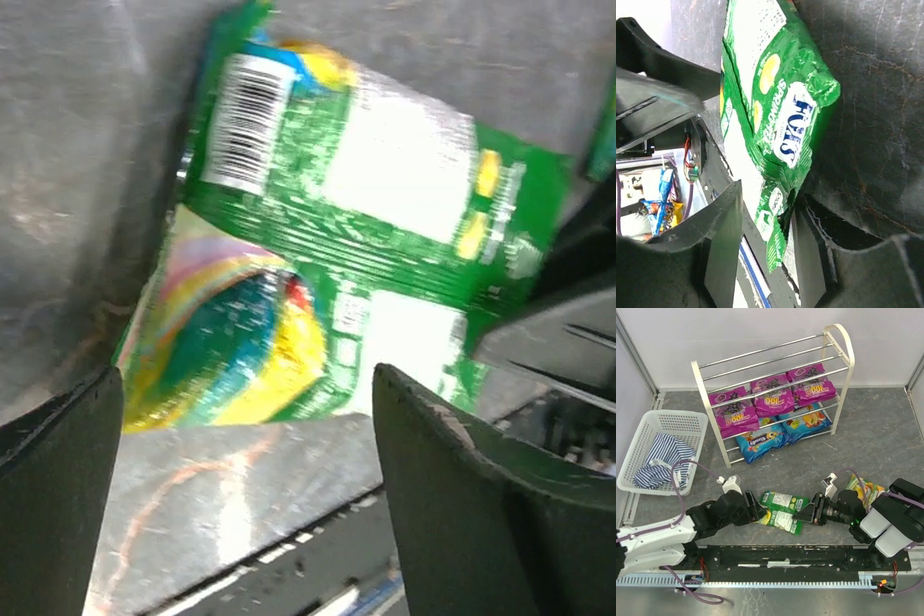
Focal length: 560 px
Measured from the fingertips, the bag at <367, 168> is 3 in away.
